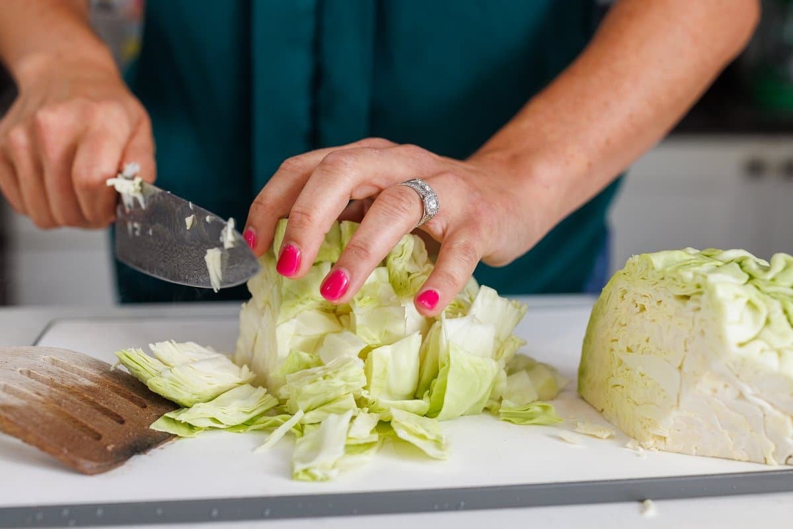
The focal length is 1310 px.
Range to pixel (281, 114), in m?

Somewhere near 1.010 meters.

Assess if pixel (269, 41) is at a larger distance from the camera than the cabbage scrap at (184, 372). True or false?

True

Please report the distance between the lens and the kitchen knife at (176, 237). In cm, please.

Depth: 79.2 centimeters.

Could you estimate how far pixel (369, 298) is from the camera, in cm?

Close to 76.4 centimeters.

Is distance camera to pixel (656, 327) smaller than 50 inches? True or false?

True

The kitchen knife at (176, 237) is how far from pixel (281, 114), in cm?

24.4 centimeters

